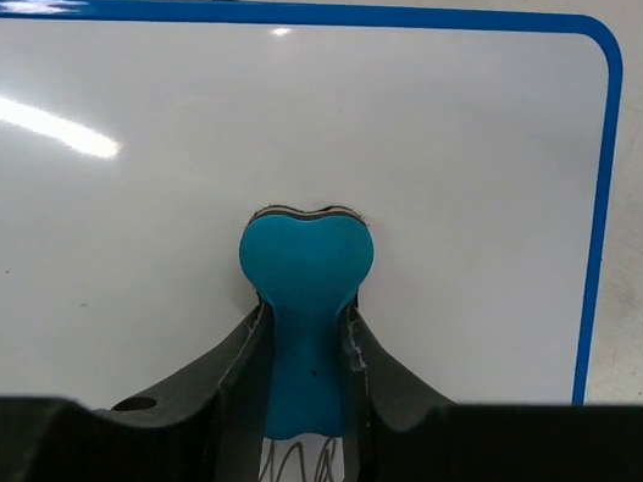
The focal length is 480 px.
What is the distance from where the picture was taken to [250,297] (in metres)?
0.158

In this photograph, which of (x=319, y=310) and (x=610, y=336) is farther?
(x=610, y=336)

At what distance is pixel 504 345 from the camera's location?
0.168 metres

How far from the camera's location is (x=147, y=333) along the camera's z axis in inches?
6.08

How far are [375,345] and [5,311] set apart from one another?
115 millimetres

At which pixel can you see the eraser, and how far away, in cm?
(305, 308), 13.7 cm

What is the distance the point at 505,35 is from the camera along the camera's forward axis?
146mm

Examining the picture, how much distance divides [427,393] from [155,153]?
0.106 meters

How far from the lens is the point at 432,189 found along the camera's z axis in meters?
0.157

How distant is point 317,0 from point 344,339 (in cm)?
26.0

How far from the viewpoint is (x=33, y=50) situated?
0.134m

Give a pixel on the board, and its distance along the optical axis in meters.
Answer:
(118, 247), 0.148 meters

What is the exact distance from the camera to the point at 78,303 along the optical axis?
5.84 inches

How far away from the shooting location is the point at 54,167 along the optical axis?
14.0 cm

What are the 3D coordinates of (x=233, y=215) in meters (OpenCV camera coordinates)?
(-0.028, -0.008, 0.153)

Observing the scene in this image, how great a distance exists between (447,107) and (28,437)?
0.468 feet

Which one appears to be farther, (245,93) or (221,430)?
(245,93)

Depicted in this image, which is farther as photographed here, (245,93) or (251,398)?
(245,93)

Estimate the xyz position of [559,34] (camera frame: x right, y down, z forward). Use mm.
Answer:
(73, -63, 148)
